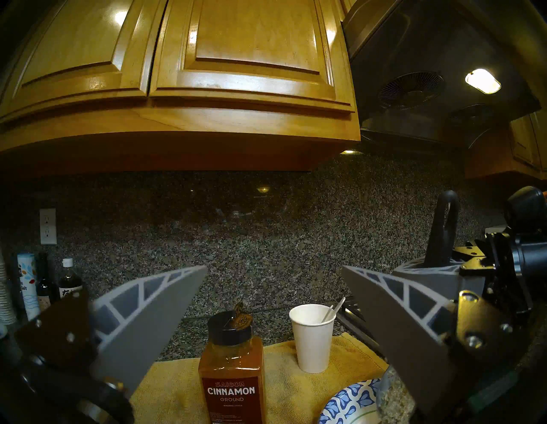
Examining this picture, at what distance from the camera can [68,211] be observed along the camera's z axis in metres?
0.527

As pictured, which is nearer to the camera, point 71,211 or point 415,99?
point 71,211

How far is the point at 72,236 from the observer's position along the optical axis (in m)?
0.527

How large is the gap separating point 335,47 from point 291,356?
2.265 feet

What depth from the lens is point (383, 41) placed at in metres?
0.384

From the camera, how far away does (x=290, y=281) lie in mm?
681

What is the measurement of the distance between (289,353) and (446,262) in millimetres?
377

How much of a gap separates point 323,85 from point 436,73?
0.360 m

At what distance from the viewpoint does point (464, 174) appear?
934 millimetres

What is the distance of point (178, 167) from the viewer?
587 millimetres

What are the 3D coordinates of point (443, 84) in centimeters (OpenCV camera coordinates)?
(50.6, -37.9, 50.0)

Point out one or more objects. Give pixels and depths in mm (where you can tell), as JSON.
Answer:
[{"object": "spoon", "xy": [340, 304]}, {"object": "white paper cup", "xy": [312, 337], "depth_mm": 342}]

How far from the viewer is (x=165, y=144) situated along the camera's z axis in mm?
413

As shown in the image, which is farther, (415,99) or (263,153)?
(415,99)

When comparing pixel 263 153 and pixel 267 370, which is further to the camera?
pixel 263 153

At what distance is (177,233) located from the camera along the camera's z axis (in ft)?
1.989

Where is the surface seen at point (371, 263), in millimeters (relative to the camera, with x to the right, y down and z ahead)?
(372, 193, 760)

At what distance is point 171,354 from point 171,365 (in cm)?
5.3
